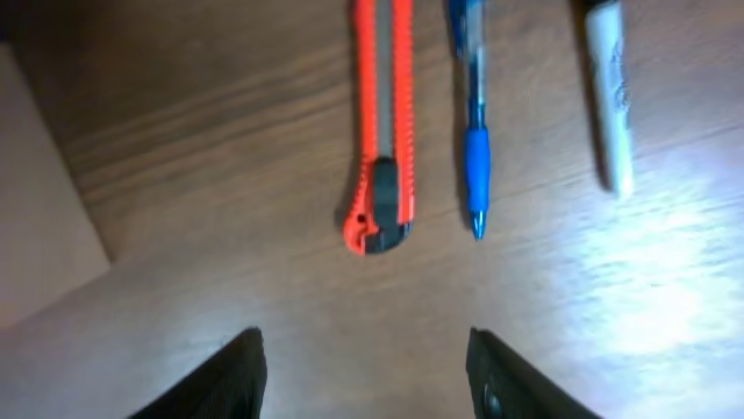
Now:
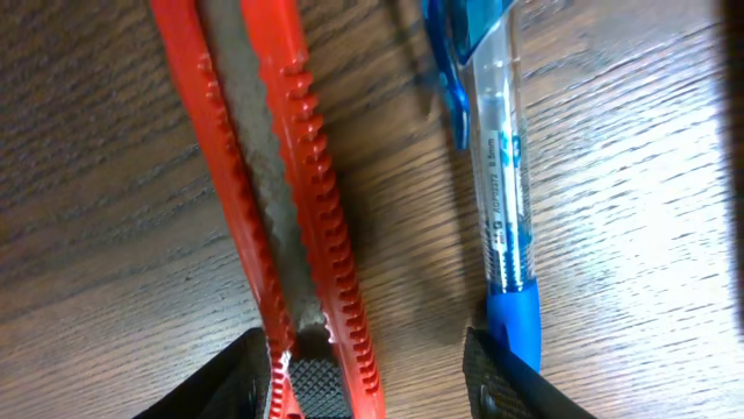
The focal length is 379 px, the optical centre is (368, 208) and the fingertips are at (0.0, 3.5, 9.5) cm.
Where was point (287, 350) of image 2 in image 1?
[371, 162]
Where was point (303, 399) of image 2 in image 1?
[377, 190]
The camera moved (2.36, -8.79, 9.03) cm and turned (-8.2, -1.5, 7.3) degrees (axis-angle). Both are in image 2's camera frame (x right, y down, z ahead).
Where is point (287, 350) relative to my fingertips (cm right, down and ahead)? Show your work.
Match in image 1: (371, 162)
Lens distortion: small
Corrected for the turn = (371, 162) rotated by (8.2, 1.5, -7.3) degrees = (372, 105)
Disparity in y = 105 - 350 = -245 px
Pixels from centre = 105 - 208 = -103 px
Depth = (focal length × move down - pixels from centre × move ahead) / disparity = (379 × (-8.79) - (-103) × 9.03) / (-245) = (-3331.41 - (-930.09)) / (-245) = -2401.32 / (-245) = 9.8 cm
Right of the camera = (x - centre x) × depth / focal length = (287 - 368) × 9.8 / 379 = -2.1 cm
Down from the camera = (y - centre y) × depth / focal length = (350 - 208) × 9.8 / 379 = 3.7 cm
From the fingertips = (right, down, depth) - fingertips = (-2.1, 3.7, 9.8) - (0.0, 3.5, 9.5) = (-2.1, 0.2, 0.3) cm
Would the fingertips close on that exact spot? maybe
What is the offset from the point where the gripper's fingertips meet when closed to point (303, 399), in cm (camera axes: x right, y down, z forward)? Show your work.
Match in image 1: (377, 190)
Lens distortion: small
Corrected for the turn = (377, 190) rotated by (8.2, 1.5, -7.3) degrees = (381, 133)
Disparity in y = 133 - 399 = -266 px
Pixels from centre = 133 - 208 = -75 px
Depth = (focal length × move down - pixels from centre × move ahead) / disparity = (379 × (-8.79) - (-75) × 9.03) / (-266) = (-3331.41 - (-677.25)) / (-266) = -2654.16 / (-266) = 10.0 cm
Right of the camera = (x - centre x) × depth / focal length = (303 - 368) × 10.0 / 379 = -1.7 cm
Down from the camera = (y - centre y) × depth / focal length = (399 - 208) × 10.0 / 379 = 5.0 cm
From the fingertips = (right, down, depth) - fingertips = (-1.7, 5.0, 10.0) - (0.0, 3.5, 9.5) = (-1.7, 1.5, 0.5) cm
Would the fingertips close on that exact spot? maybe
